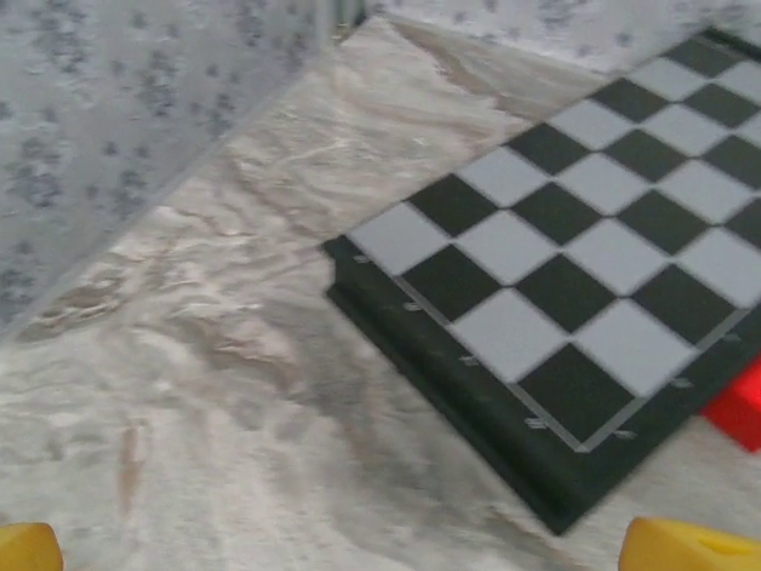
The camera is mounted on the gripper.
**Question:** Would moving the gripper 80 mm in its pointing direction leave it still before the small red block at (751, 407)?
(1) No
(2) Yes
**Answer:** (2)

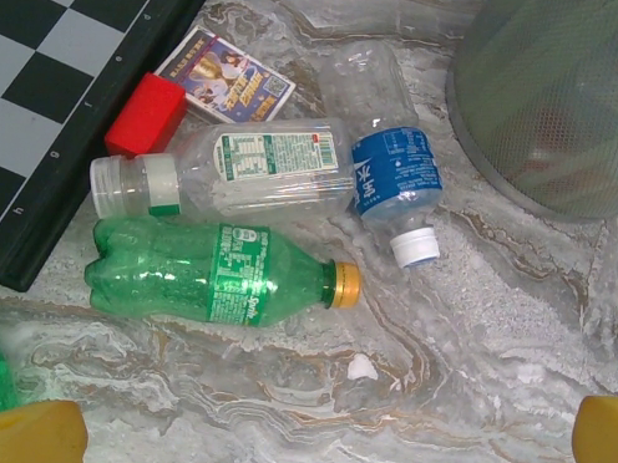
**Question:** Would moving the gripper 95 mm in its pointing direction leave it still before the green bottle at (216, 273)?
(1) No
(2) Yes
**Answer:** (2)

